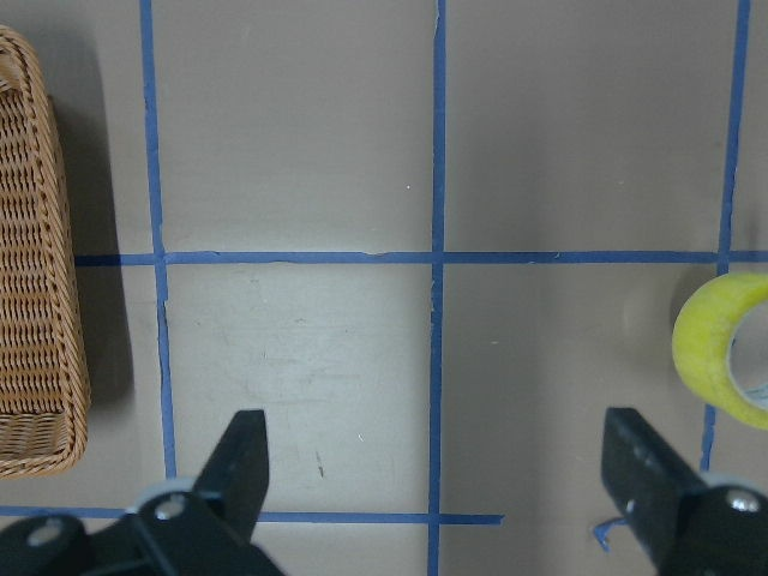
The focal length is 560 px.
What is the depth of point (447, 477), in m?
0.499
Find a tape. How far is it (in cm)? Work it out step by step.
Location: (713, 312)
Opposite edges: (720, 276), (720, 407)
Apparent span = 407 − 276 = 131 px
True span ≈ 10.8 cm
Distance from the camera = focal length × true span / apparent span = 560 × 10.8 / 131 = 46.2 cm
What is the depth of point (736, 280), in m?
0.444
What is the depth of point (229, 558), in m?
0.079
